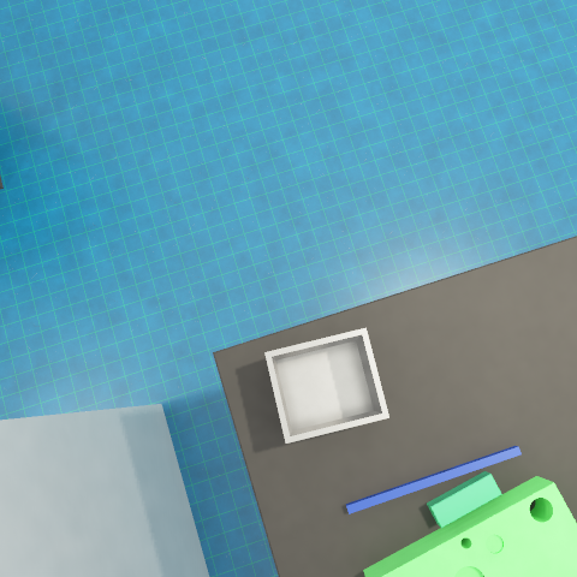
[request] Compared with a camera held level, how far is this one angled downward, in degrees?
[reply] 80 degrees
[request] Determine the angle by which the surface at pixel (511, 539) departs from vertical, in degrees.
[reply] 90 degrees
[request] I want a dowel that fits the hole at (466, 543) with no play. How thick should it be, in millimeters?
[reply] 11 mm
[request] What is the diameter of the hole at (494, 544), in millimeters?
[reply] 18 mm
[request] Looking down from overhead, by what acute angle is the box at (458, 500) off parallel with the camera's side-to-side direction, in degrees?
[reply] 27 degrees
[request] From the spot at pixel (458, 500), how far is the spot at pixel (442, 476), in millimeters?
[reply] 29 mm
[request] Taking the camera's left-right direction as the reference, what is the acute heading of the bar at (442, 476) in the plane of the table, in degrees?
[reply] 18 degrees
